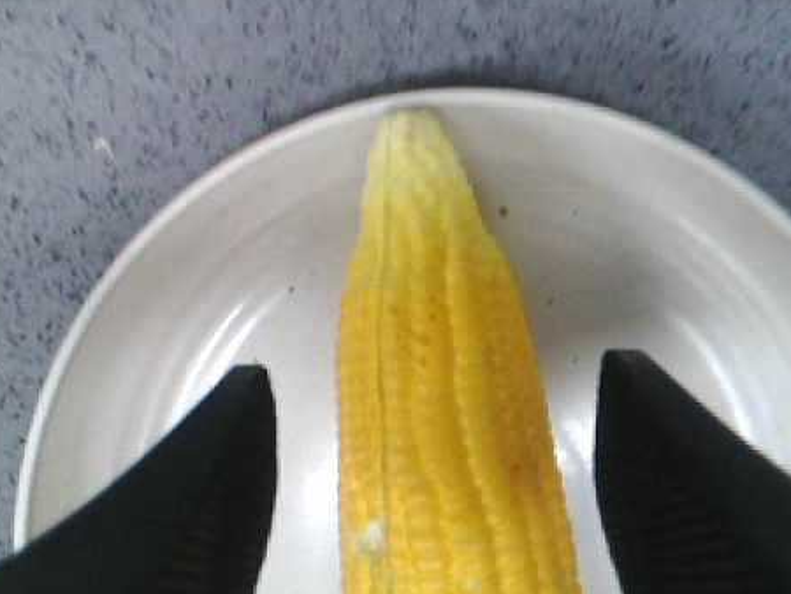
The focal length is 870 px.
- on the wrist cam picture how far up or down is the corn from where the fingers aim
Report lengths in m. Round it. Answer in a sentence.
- Move 0.04 metres down.
